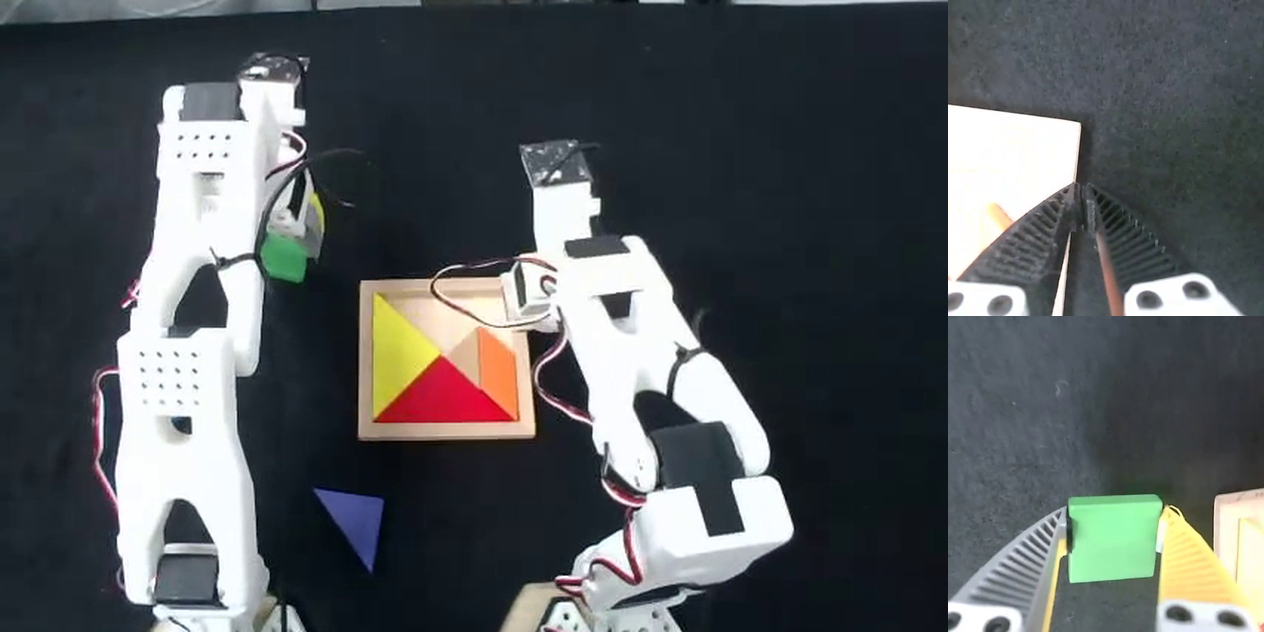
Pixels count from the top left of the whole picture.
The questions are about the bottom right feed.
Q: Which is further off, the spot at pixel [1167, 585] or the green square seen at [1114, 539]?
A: The green square seen at [1114, 539].
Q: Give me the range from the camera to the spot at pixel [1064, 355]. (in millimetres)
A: 116mm.
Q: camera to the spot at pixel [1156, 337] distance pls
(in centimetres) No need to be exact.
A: 11cm.
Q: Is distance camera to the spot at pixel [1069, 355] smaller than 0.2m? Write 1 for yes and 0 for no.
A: 1
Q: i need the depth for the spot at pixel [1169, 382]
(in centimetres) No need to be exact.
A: 12cm.
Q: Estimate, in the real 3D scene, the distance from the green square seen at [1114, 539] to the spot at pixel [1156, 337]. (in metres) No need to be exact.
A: 0.08m.
